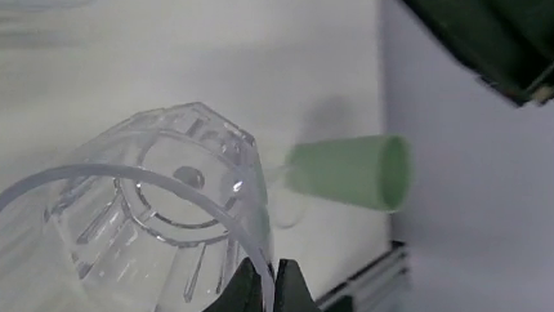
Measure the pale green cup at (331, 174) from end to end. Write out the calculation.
Physical span ≈ 14.5 cm
Edges: (287, 174), (411, 174)
Span in pixels = 411 - 287 = 124 px
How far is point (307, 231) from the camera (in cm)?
65.4
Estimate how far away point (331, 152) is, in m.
0.571
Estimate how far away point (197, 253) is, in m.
0.214
